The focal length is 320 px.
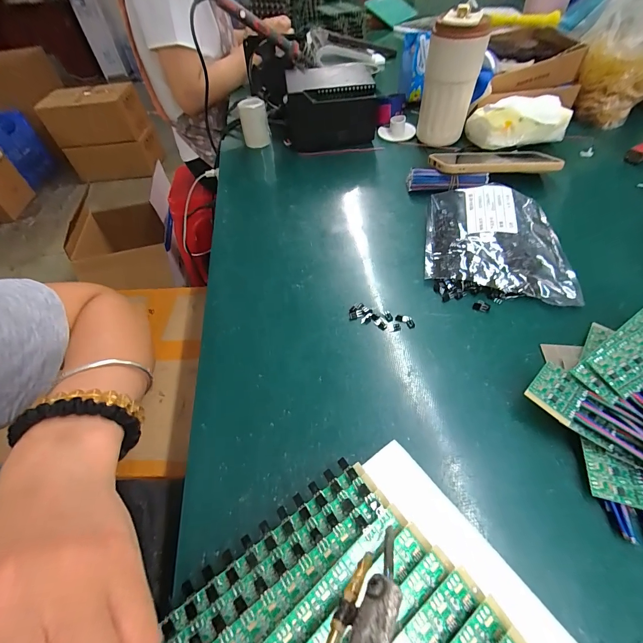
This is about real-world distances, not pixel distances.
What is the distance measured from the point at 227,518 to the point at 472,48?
0.61 m

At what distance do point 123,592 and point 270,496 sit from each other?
113mm

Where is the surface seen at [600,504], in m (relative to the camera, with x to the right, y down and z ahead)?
(0.181, 0.119, 0.208)

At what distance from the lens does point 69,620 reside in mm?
103

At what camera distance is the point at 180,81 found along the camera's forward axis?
78.9 centimetres

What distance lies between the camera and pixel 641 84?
0.53 meters

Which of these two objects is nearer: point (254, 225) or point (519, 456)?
point (519, 456)

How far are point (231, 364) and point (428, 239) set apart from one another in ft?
0.86

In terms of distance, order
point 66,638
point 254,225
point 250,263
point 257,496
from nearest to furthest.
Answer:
1. point 66,638
2. point 257,496
3. point 250,263
4. point 254,225

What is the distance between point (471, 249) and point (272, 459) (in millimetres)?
287

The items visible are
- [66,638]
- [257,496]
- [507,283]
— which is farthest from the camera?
[507,283]

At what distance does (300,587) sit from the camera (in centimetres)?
17.1

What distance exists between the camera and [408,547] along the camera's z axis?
6.82 inches

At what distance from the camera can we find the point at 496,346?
293mm

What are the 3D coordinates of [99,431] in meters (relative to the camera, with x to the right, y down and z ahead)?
(-0.127, 0.063, 0.183)

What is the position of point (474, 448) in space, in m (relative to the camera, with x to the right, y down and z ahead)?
(0.114, 0.095, 0.239)

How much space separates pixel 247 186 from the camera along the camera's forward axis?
0.51 meters

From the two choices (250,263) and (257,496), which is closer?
(257,496)

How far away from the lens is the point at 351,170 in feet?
1.69

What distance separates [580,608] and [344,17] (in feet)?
4.84

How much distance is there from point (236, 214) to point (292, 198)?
0.279ft

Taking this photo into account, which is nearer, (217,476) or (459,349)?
(217,476)

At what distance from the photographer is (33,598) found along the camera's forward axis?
10.3cm
